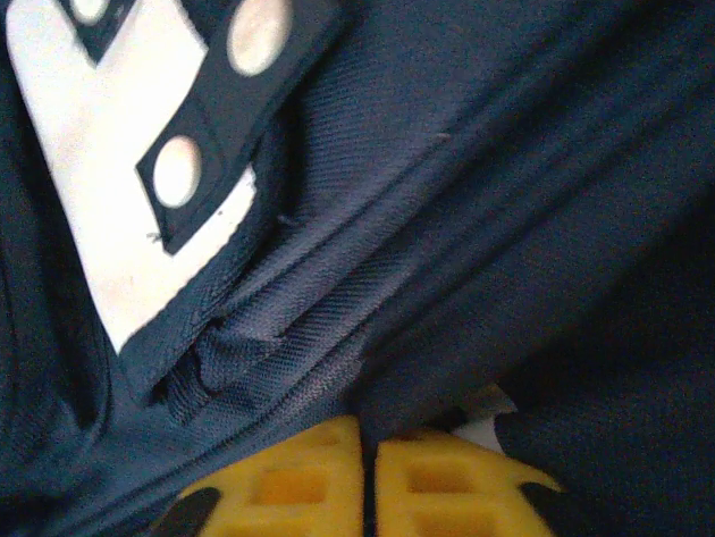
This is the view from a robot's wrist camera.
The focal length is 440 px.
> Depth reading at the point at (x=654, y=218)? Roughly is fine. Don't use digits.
Six centimetres
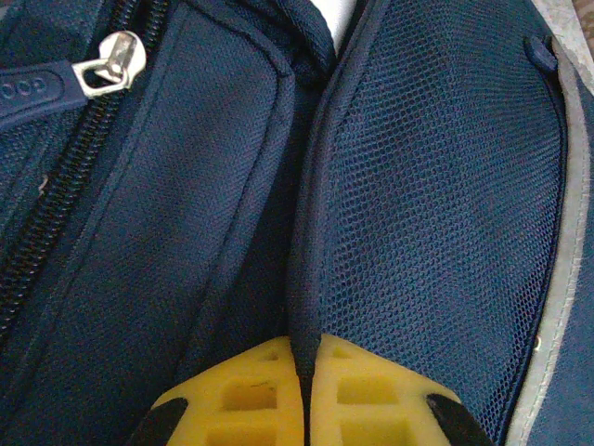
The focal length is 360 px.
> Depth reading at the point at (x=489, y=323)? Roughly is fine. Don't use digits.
Eleven centimetres
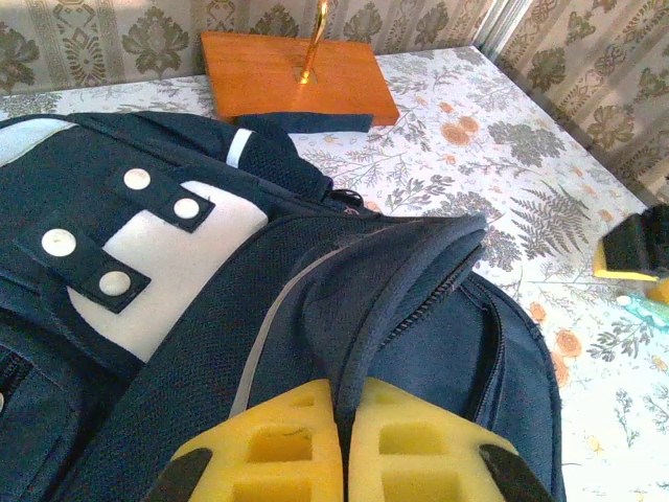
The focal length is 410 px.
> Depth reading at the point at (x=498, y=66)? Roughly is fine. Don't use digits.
Seventy-four centimetres
